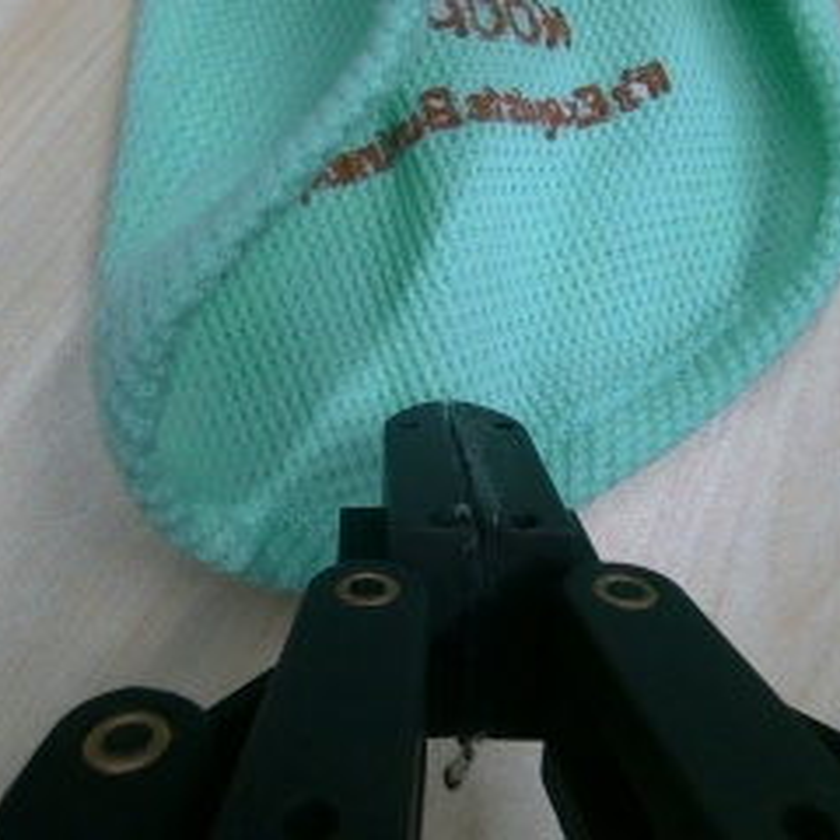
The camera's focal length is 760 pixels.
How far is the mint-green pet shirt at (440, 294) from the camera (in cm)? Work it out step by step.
Actual span ≈ 12.1 cm
Opposite edges: (103, 294), (827, 294)
Span in pixels = 827 - 103 = 724 px
Distance from the camera = focal length × actual span / span in pixels = 760 × 12.1 / 724 = 12.7 cm
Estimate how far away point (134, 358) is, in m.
0.11
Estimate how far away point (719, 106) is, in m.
0.14
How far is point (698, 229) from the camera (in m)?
0.13
